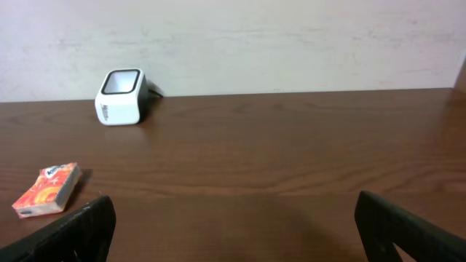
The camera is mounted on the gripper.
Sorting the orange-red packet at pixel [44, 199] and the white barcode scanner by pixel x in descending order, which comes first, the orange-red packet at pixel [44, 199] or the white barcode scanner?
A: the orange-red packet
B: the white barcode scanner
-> B
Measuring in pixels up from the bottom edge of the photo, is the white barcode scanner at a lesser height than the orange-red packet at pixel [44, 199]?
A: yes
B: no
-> B
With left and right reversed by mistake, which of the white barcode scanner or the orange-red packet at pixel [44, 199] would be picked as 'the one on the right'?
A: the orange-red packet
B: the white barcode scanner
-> A
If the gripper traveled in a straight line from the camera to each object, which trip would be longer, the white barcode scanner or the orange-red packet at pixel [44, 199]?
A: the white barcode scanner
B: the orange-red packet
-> A
